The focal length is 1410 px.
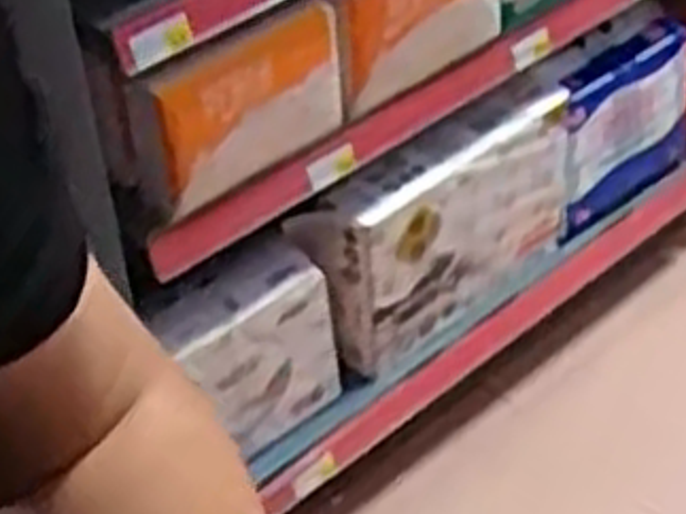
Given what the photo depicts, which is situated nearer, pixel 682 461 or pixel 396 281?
pixel 396 281

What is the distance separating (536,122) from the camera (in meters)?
1.71

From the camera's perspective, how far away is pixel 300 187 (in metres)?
1.45

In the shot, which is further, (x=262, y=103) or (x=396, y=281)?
(x=396, y=281)

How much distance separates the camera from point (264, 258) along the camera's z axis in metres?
1.57

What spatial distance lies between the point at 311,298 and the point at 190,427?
44.80 inches

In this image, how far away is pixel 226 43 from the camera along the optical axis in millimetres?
1290

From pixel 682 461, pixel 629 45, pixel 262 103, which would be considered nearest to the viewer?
pixel 262 103

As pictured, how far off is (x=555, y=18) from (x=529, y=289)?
40.2 centimetres

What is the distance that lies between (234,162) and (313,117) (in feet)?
0.32

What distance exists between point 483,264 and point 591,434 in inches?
26.83

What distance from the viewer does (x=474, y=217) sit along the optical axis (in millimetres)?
1702

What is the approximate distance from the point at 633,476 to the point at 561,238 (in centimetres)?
63.2

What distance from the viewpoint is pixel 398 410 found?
1.83 metres

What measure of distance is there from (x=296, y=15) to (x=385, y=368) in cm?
55.1

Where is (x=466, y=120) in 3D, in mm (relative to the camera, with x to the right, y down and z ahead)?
(145, -161, 1652)

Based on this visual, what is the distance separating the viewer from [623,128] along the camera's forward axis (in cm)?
186.6

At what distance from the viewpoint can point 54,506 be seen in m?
0.45

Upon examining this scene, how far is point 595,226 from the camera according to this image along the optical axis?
76.08 inches

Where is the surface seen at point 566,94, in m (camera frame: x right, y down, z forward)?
(0.278, -0.203, 1.743)

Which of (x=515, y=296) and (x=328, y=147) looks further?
(x=515, y=296)

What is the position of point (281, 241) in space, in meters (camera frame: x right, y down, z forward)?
(-0.068, -0.018, 1.578)

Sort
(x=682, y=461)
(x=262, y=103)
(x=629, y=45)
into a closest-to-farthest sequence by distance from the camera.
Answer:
(x=262, y=103)
(x=629, y=45)
(x=682, y=461)
